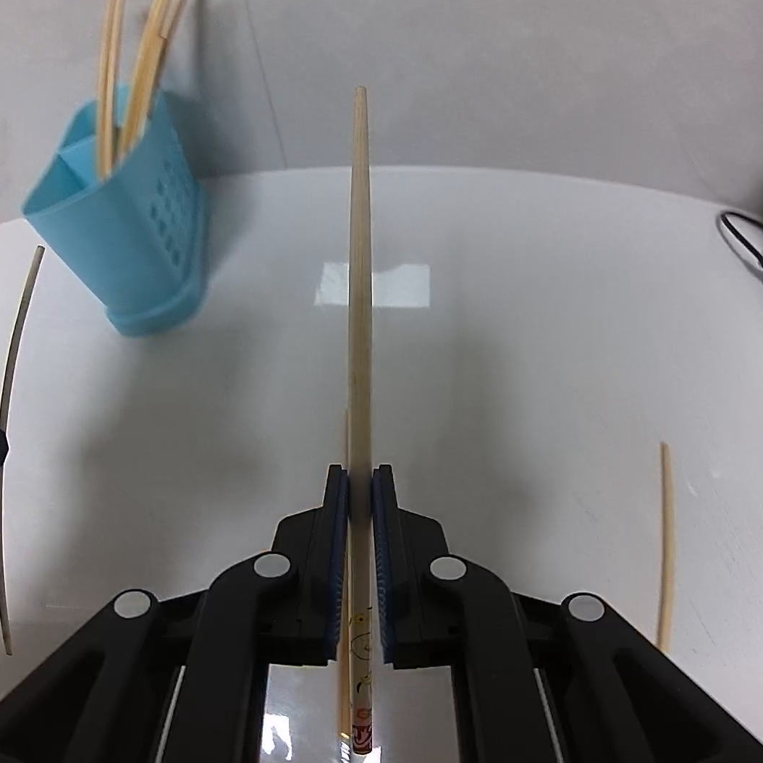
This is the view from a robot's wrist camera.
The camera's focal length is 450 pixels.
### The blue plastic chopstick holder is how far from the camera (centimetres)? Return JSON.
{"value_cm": 23.4}

